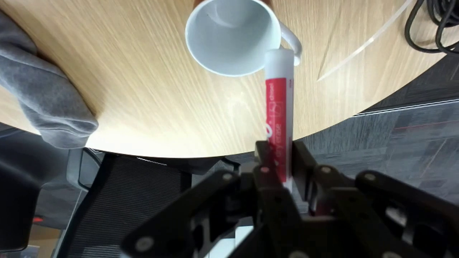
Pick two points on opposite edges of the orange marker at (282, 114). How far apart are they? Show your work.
Physical size ~ 1.6 cm
Opposite edges: (266, 114), (293, 115)
Apparent size = sqrt((293 - 266)**2 + (115 - 114)**2) = 27 px
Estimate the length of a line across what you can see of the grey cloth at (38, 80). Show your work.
Physical size ~ 7.3 cm
Opposite edges: (17, 98), (57, 66)
Apparent size = sqrt((57 - 17)**2 + (98 - 66)**2) = 51 px
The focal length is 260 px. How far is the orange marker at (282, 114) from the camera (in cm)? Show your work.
Depth = focal length * physical size / apparent size = 260 * 1.6 / 27 = 15.4 cm
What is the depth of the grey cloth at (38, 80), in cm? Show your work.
Depth = focal length * physical size / apparent size = 260 * 7.3 / 51 = 37.2 cm
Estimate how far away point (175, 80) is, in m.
0.41
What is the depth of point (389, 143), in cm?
185.8
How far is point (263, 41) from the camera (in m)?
0.30
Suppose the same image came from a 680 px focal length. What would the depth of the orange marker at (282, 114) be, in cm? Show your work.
Depth = focal length * physical size / apparent size = 680 * 1.6 / 27 = 40.3 cm
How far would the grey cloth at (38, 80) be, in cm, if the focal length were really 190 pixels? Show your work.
Depth = focal length * physical size / apparent size = 190 * 7.3 / 51 = 27.2 cm
